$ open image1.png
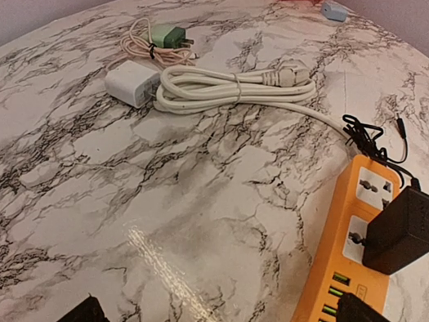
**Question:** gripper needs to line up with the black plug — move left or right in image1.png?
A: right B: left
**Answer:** A

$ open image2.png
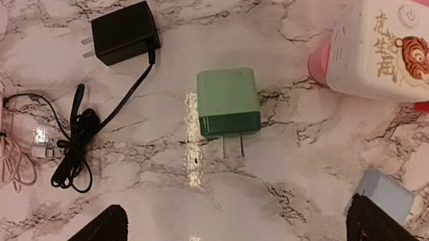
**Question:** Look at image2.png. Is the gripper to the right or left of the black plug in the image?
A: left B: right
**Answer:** B

